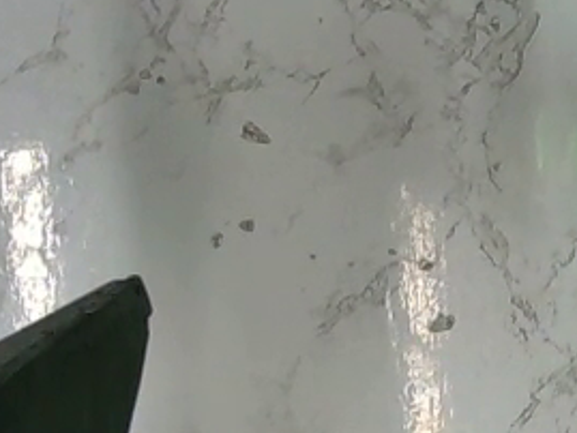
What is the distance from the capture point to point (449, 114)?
0.321 meters

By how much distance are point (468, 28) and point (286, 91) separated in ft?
0.247

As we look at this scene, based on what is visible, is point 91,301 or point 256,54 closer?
point 91,301

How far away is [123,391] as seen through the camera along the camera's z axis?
0.142 meters

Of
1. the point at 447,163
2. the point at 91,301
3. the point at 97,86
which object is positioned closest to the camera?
the point at 91,301

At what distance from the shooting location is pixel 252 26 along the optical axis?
0.307m

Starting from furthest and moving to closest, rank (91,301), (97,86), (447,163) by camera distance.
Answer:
(447,163) > (97,86) > (91,301)

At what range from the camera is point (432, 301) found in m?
0.327

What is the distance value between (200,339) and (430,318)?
8.8cm

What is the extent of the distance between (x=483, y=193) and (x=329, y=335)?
0.268 feet

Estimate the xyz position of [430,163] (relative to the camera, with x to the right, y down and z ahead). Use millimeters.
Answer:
(55, -20, 322)

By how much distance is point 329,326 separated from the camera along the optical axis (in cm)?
32.2

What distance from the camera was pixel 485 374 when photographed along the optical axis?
33.4 centimetres

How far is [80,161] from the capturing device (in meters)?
0.304

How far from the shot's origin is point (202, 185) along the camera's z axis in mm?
310

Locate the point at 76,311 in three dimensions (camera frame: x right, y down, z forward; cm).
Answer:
(-3.1, 1.4, 12.9)

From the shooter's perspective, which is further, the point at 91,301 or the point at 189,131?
the point at 189,131

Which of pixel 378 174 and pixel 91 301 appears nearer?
pixel 91 301

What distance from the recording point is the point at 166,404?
0.316 metres

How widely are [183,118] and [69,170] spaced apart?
1.69 inches

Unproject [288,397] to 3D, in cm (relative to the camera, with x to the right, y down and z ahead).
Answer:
(0.1, 6.8, 32.3)

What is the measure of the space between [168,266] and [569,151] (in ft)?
0.536

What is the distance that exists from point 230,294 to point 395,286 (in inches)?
2.48
